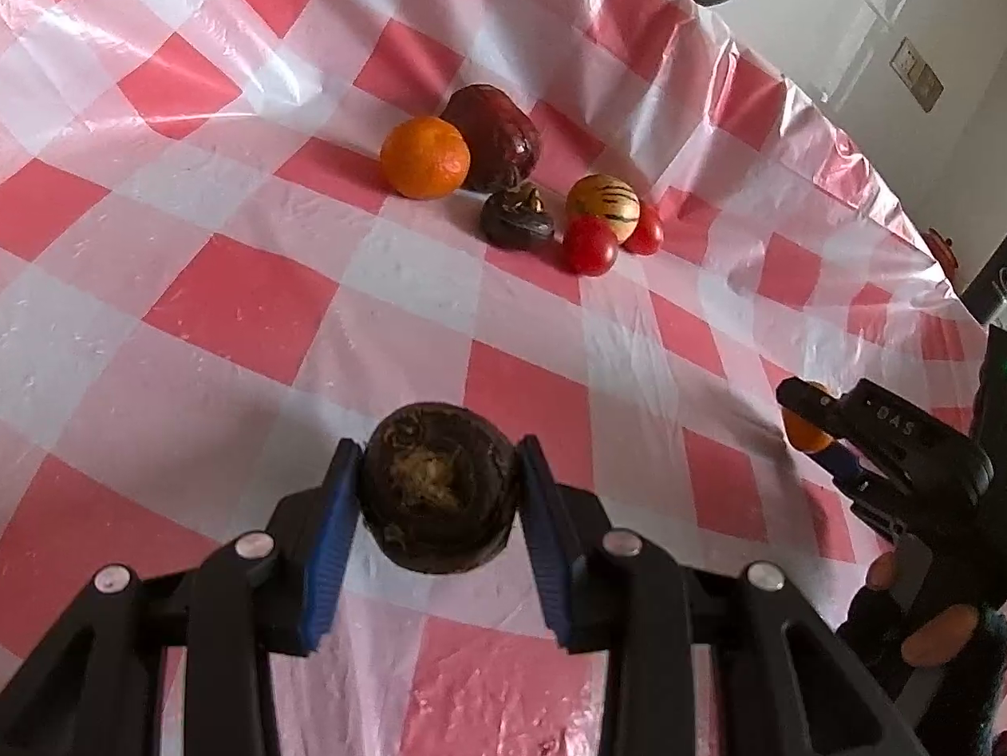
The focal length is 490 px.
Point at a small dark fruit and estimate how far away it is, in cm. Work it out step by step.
Pixel: (516, 217)
Edge pixels: (500, 191), (528, 250)
Size in pixels = sqrt((528 - 500)**2 + (250 - 191)**2) = 65 px
True size ~ 3.5 cm
Distance = focal length * true size / size in pixels = 490 * 3.5 / 65 = 26.4 cm
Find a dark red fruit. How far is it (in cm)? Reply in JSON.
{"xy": [494, 137], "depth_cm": 25.9}
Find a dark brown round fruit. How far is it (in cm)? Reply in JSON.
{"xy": [438, 496], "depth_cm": 10.1}
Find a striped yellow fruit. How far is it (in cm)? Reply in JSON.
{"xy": [602, 198], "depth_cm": 27.5}
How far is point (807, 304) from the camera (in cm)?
32.8
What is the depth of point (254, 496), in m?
0.121
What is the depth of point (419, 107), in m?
0.299
